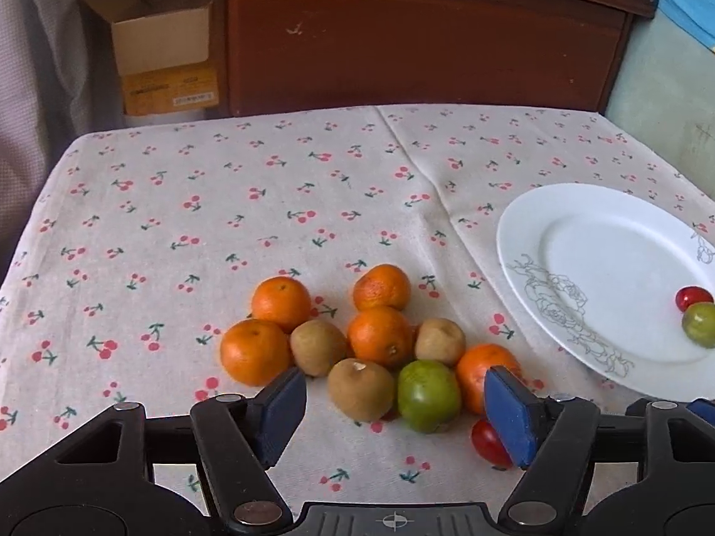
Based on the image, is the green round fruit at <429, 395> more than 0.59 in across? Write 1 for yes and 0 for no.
1
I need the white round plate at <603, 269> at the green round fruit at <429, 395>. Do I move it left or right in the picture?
left
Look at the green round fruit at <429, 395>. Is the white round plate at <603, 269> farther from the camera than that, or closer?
farther
